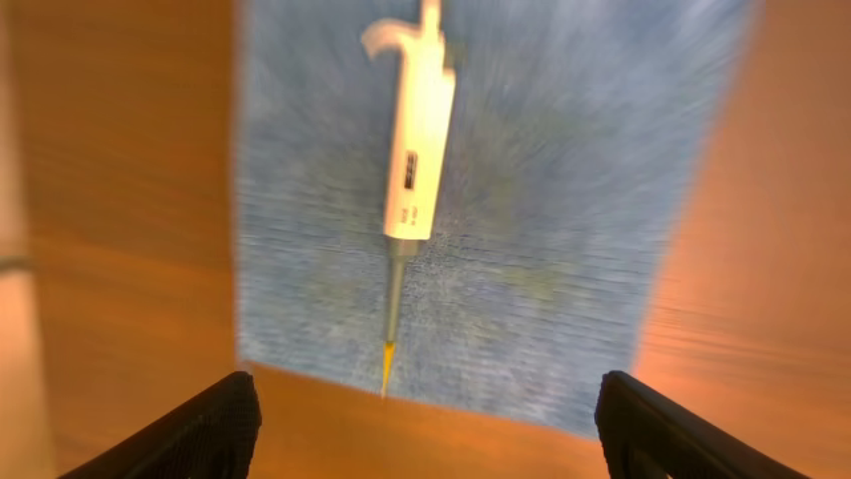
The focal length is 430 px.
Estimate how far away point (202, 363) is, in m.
0.349
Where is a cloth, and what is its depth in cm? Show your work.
Location: (572, 200)
Endpoints: (236, 218), (673, 218)
Span in pixels = 673 - 236 = 437 px
True span ~ 29.5 cm
Distance from the camera = focal length * true span / span in pixels = 430 * 29.5 / 437 = 29.0 cm
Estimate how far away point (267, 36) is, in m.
0.276
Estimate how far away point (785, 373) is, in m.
0.285
